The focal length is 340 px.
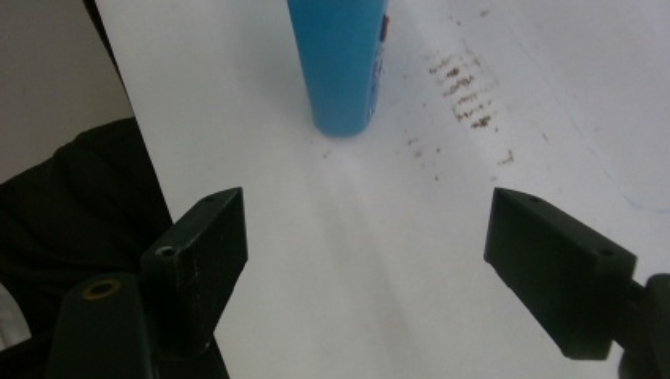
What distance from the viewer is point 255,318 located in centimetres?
23.3

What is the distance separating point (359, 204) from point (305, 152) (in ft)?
0.183

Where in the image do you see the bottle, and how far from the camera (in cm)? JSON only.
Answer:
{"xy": [340, 63], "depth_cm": 17.0}

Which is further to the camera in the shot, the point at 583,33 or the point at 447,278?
the point at 583,33

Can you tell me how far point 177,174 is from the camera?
0.256 metres

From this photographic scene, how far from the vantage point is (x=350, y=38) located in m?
0.154

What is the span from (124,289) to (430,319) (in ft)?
0.680

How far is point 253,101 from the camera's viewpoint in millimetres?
266

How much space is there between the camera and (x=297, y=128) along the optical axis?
0.853ft

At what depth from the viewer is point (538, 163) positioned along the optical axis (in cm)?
24.9

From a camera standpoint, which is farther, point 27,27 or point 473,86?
point 27,27

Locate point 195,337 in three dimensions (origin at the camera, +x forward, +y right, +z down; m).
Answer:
(0.070, -0.028, 0.030)

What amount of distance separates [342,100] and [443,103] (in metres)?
0.097

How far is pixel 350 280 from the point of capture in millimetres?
236

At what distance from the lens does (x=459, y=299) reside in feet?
0.758

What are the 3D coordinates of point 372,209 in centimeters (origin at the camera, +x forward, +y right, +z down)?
(24.6, 2.7, 1.4)

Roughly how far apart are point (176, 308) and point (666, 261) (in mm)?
306

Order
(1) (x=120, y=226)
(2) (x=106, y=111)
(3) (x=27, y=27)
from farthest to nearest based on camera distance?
1. (3) (x=27, y=27)
2. (2) (x=106, y=111)
3. (1) (x=120, y=226)
